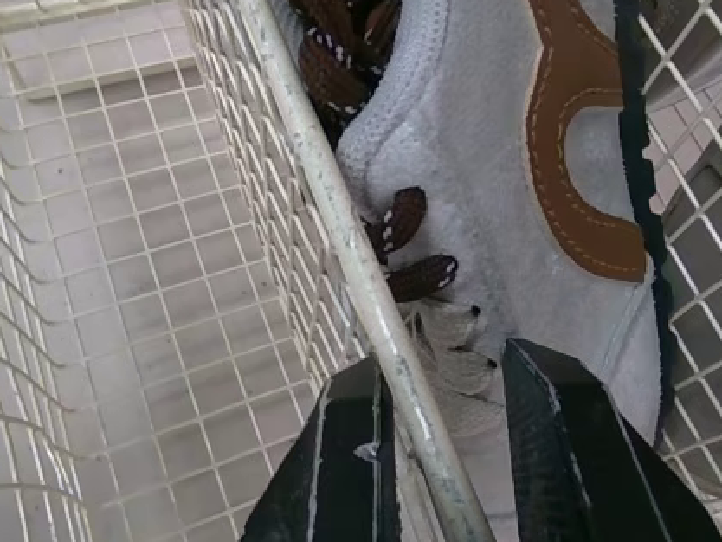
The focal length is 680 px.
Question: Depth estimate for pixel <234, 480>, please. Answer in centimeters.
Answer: 20.5 centimeters

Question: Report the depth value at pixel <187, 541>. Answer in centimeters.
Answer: 19.6 centimeters

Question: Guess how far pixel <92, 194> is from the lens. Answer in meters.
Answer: 0.239 meters

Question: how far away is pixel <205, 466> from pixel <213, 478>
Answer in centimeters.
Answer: 0.5 centimeters

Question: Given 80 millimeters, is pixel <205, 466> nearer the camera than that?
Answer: no

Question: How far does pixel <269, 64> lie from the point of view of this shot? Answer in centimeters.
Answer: 8.9 centimeters

